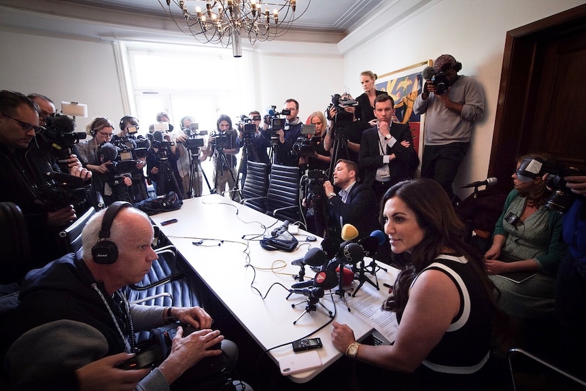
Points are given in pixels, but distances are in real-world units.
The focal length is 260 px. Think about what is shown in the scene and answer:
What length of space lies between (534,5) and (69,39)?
18.4 ft

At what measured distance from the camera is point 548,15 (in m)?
2.07

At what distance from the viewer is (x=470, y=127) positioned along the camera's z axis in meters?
2.67

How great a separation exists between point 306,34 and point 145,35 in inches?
107

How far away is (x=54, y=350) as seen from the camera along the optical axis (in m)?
0.70

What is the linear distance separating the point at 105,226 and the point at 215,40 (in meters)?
4.68

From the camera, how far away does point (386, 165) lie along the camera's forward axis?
8.50ft

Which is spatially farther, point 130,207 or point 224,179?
point 224,179

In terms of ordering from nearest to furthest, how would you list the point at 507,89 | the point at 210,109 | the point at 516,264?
1. the point at 516,264
2. the point at 507,89
3. the point at 210,109

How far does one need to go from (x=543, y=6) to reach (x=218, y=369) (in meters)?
3.34

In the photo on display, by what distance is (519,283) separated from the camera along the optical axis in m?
1.61

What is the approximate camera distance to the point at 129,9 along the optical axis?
3.77 meters

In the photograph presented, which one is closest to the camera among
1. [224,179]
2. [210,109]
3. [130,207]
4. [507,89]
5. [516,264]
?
[130,207]

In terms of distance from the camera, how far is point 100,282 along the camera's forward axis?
946mm

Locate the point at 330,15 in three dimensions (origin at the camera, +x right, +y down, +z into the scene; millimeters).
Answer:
(613, -2980, 4312)

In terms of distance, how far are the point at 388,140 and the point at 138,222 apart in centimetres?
226

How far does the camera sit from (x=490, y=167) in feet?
8.52

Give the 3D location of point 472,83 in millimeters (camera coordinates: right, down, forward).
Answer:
(1771, -1102, 2578)

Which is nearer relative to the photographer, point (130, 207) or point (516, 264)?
point (130, 207)

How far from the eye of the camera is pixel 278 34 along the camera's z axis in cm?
465

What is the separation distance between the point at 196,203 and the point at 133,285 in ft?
4.30

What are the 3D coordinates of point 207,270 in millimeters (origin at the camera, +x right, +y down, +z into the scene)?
(-509, 446, 1555)
